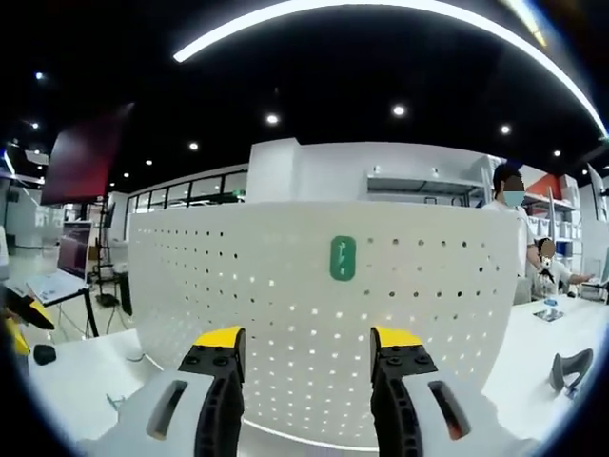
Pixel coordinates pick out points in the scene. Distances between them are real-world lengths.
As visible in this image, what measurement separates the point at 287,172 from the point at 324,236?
8.452ft

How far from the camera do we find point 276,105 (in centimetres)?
241.2

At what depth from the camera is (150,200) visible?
4.434 m

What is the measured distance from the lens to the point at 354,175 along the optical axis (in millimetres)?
2627

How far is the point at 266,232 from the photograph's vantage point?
224mm

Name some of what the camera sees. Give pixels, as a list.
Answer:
- mask (511,190)
- monitor (71,260)

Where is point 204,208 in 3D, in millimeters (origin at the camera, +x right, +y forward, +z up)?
(-146, 256, 38)

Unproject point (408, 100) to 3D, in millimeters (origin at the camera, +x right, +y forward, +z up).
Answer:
(1324, 1949, 1773)

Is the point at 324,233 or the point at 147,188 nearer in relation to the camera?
the point at 324,233

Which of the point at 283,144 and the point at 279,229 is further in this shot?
the point at 283,144

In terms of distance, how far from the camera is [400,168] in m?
2.465

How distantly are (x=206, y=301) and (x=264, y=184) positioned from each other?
2.628 metres

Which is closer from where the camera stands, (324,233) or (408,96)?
(324,233)

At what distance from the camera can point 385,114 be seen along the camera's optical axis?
233.5cm

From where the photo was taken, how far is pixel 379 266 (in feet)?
0.613

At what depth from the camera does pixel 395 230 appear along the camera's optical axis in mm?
184

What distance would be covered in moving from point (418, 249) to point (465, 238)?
57 millimetres

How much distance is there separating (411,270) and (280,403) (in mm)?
250
